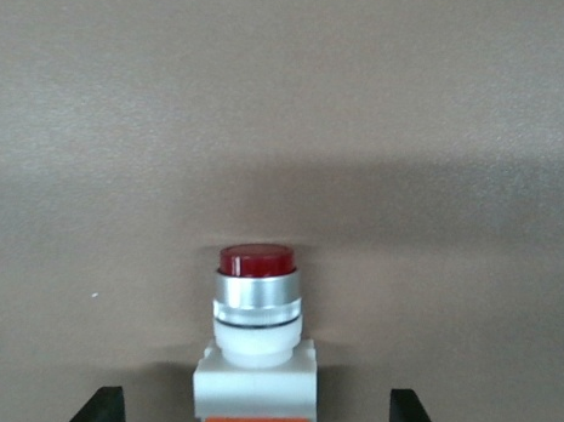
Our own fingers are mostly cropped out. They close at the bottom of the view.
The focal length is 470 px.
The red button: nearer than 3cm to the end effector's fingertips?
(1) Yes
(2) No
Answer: 2
